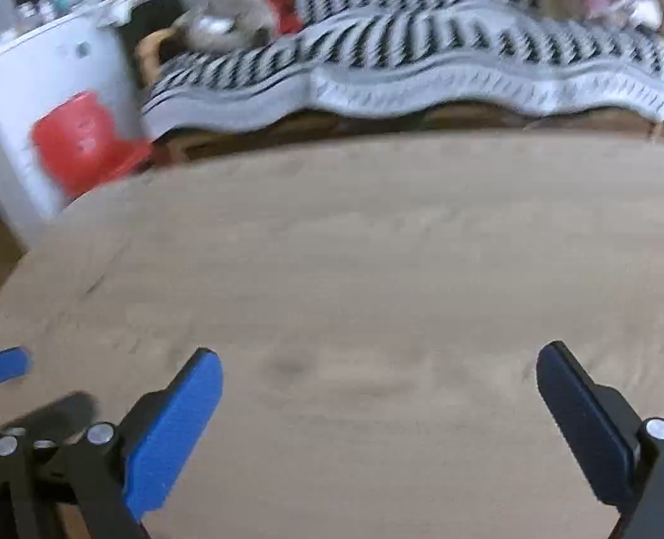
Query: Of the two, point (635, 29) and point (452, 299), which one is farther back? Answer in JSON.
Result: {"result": "point (635, 29)"}
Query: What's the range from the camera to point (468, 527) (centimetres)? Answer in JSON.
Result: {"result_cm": 19.6}
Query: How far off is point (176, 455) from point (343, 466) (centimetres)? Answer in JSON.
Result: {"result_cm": 19.3}
